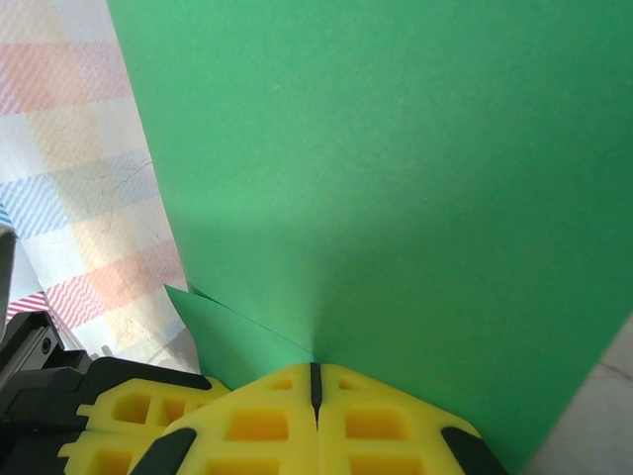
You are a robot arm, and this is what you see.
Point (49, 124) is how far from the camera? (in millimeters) Approximately 190 mm.
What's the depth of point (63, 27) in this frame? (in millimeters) Approximately 130 mm.
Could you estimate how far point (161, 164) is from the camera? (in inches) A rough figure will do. Approximately 4 in.
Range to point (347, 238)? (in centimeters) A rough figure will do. Approximately 7 cm.
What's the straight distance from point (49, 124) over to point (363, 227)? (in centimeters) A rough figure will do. Approximately 19 cm.
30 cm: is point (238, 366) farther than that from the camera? No.
